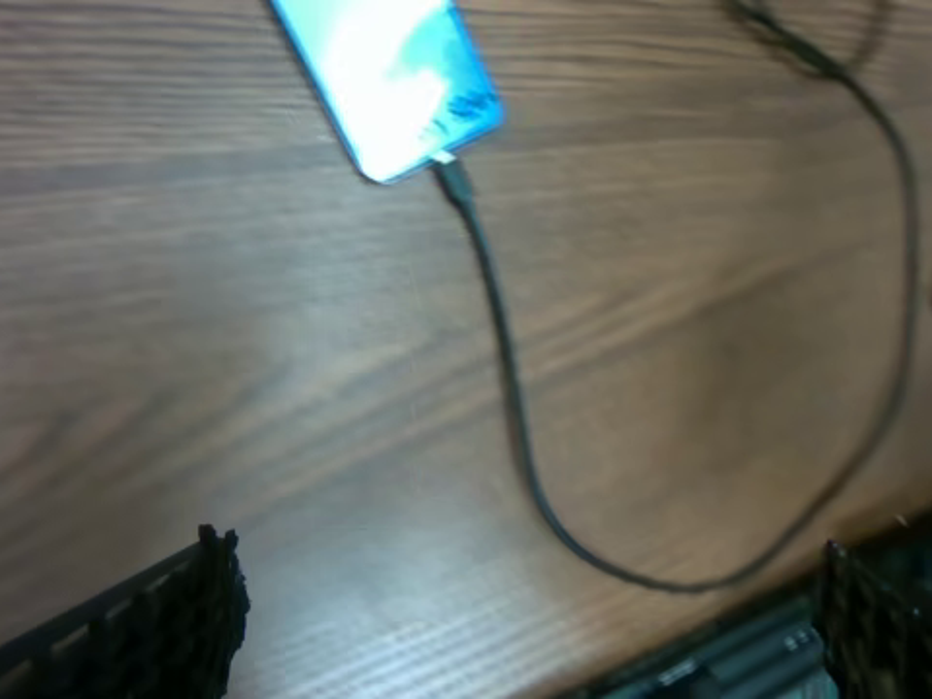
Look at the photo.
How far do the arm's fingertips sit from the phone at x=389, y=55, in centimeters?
25.5 cm
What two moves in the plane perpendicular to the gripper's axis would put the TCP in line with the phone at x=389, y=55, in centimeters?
left 6.5 cm, up 6.8 cm
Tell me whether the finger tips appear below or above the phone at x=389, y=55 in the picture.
below
